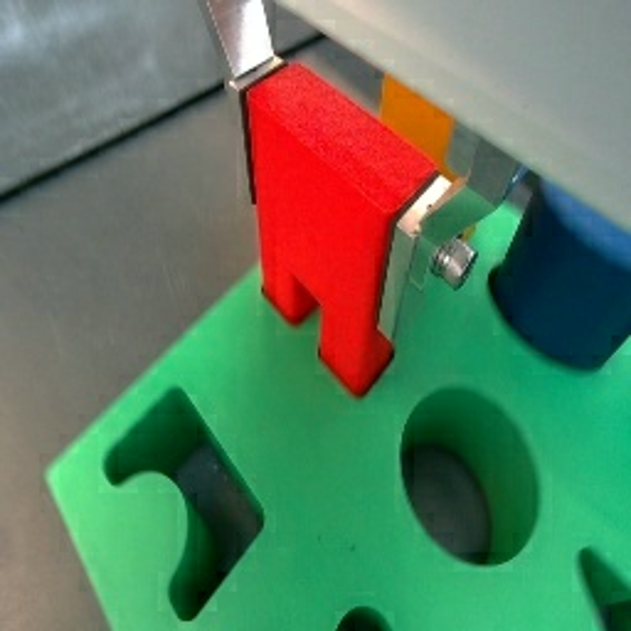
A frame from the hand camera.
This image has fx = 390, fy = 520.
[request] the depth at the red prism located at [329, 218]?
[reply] 0.129 m
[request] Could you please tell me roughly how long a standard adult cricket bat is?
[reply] A full-size cricket bat is a little under one metre long.
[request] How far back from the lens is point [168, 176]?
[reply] 0.305 m
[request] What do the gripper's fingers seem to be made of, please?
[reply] Shiny metal
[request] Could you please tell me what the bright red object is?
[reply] A block with a notch
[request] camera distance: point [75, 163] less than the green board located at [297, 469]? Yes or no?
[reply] no
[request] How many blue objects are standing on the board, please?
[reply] One
